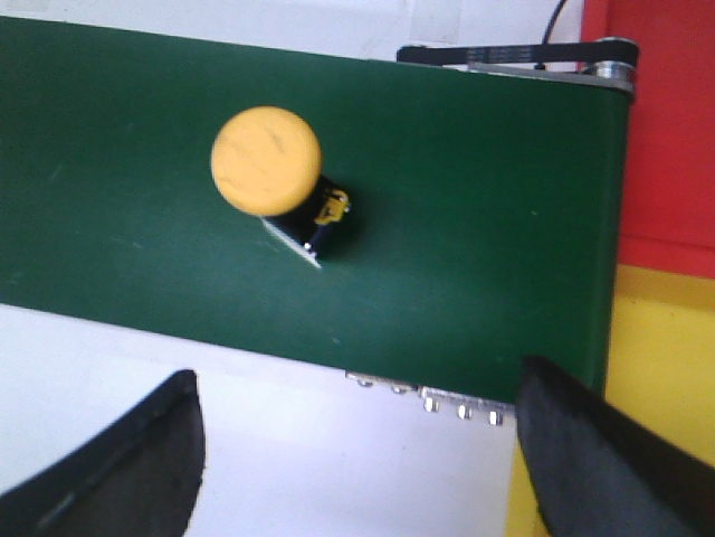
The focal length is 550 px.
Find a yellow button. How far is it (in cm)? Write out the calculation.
Pixel: (266, 150)
Edges: (211, 161), (320, 161)
Span in the image = 320 - 211 = 109 px
Real span: about 3.4 cm
Depth = focal length * real span / span in the image = 550 * 3.4 / 109 = 17.2 cm
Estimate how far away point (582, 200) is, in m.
0.253
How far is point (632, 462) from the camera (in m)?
0.074
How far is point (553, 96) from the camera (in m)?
0.264
